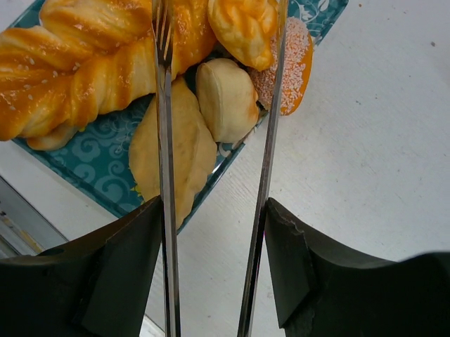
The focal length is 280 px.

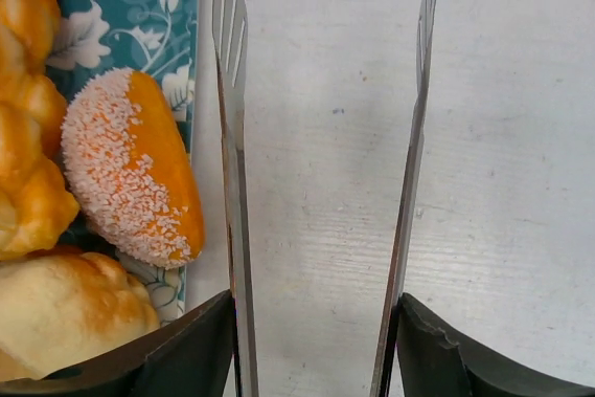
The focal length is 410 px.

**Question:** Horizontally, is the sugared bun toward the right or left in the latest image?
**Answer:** left

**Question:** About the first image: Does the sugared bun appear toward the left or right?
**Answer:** right

